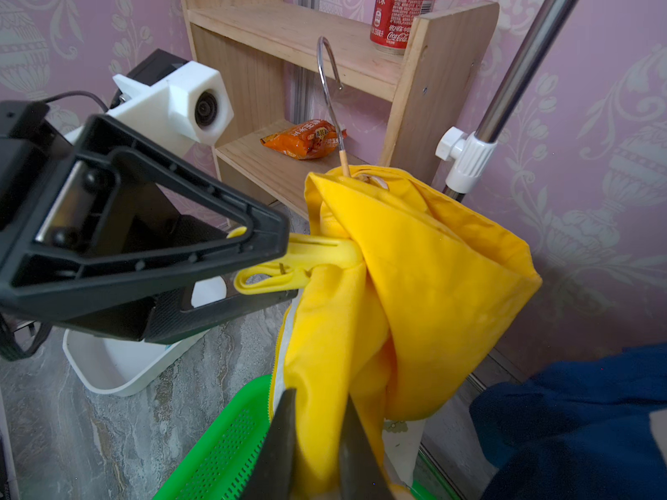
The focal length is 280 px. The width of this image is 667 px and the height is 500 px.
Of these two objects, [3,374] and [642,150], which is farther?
[3,374]

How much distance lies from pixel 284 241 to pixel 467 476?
54.3 centimetres

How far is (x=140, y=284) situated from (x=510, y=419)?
309mm

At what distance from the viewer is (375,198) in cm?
12.5

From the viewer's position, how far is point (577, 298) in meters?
0.471

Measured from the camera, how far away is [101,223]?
89mm

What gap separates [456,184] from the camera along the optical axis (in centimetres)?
29.5

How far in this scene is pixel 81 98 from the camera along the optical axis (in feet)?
1.312

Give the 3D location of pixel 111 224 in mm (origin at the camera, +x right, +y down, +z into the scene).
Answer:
(-79, -8, 93)

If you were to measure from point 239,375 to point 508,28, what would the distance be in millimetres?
635

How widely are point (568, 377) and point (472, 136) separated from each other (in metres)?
0.204

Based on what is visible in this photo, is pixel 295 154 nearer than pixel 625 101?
No

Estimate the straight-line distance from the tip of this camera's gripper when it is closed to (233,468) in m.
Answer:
0.426

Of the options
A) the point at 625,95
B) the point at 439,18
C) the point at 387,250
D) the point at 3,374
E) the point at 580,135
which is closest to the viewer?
the point at 387,250

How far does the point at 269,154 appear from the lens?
0.574 metres

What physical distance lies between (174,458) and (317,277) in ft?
1.566

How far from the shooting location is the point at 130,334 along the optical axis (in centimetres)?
12.5

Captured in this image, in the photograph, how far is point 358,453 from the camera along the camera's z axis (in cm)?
6.8

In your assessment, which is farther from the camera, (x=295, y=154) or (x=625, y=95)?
(x=295, y=154)

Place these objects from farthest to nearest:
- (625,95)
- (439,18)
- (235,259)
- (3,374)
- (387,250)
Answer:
1. (3,374)
2. (625,95)
3. (439,18)
4. (387,250)
5. (235,259)

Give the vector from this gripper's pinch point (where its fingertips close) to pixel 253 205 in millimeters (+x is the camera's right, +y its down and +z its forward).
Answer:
(-22, -64, 5)

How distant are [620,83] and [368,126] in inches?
14.70

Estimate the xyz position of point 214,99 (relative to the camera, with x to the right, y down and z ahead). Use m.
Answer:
(-0.070, -0.082, 0.158)

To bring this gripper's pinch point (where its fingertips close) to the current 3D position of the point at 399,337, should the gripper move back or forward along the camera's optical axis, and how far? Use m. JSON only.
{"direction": "forward", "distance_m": 0.021}

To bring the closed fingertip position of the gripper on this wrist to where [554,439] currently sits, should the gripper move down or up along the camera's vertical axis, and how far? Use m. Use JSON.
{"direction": "down", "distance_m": 0.056}

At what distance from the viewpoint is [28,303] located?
7.3cm

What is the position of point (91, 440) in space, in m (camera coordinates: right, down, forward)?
(-0.370, 0.270, 0.401)
